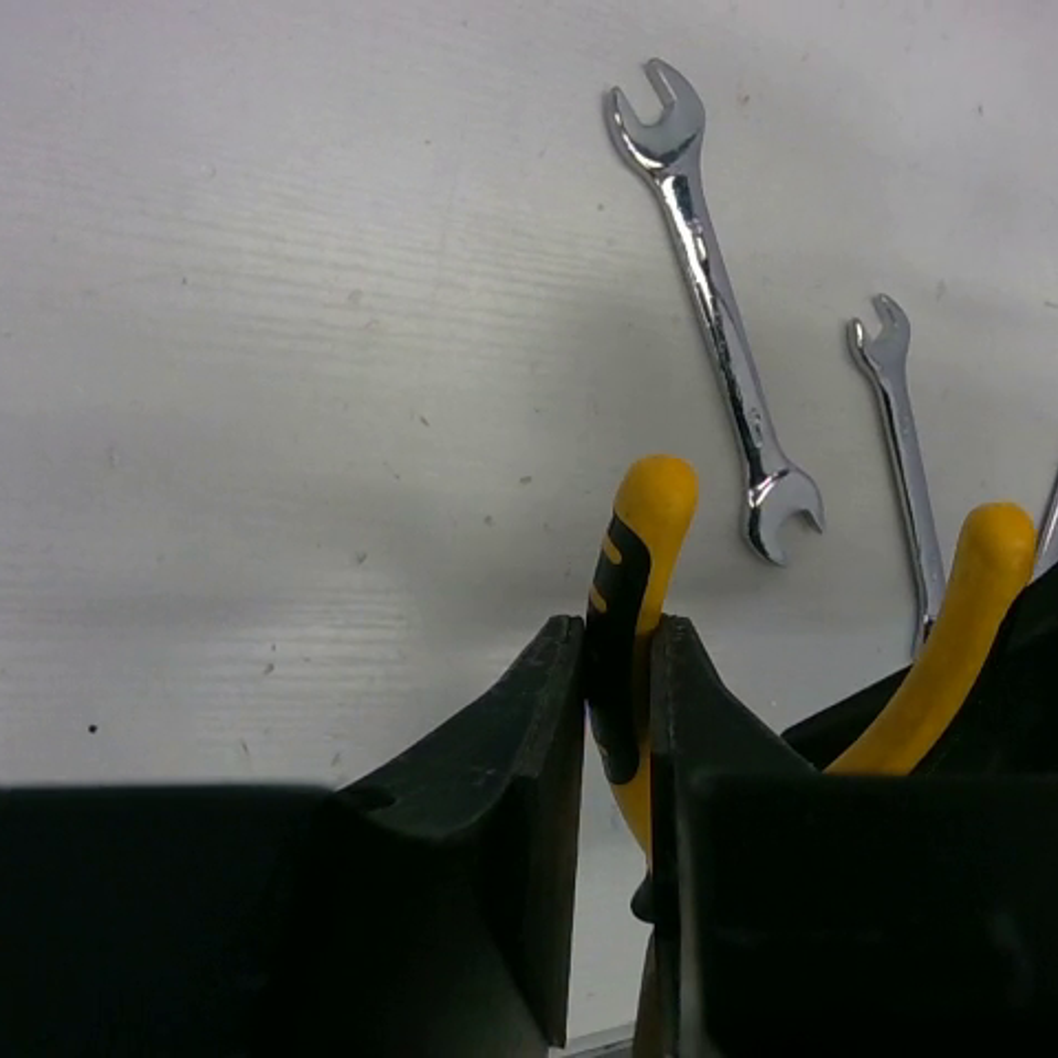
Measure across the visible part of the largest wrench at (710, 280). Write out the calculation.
Actual size: about 12.3 cm
Edges: (657, 121), (788, 514)
Size in the image = sqrt((788 - 657)^2 + (514 - 121)^2) = 414 px
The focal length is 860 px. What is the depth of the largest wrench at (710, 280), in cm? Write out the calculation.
Depth = focal length * actual size / size in the image = 860 * 12.3 / 414 = 25.6 cm
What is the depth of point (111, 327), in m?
0.188
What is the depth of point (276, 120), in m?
0.196
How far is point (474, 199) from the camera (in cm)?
22.0
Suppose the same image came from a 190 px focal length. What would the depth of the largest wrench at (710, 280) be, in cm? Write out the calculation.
Depth = focal length * actual size / size in the image = 190 * 12.3 / 414 = 5.6 cm
